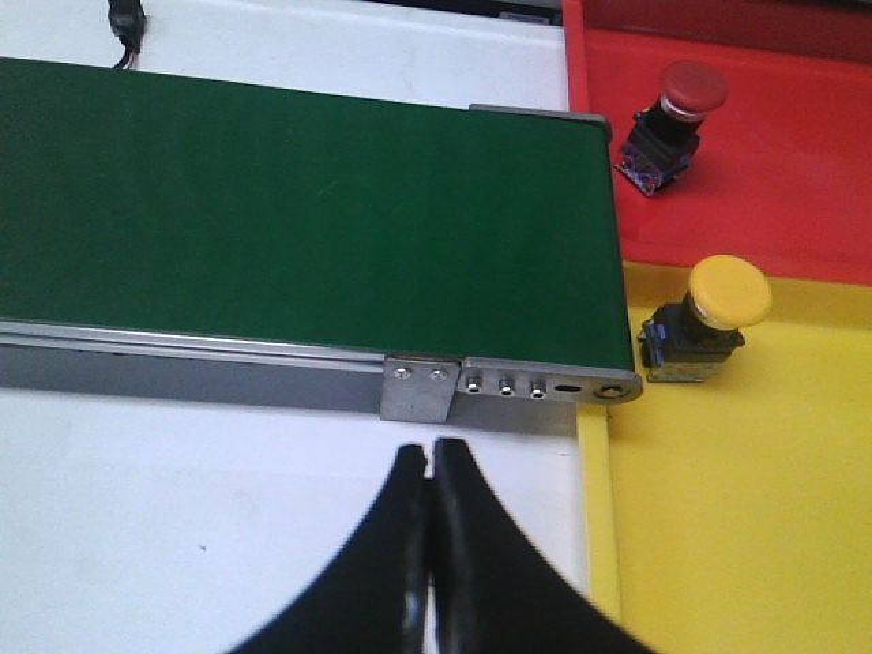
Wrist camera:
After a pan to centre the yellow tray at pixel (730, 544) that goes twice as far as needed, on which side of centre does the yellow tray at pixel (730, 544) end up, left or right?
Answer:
Left
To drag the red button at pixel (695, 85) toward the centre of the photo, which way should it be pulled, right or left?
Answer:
Left
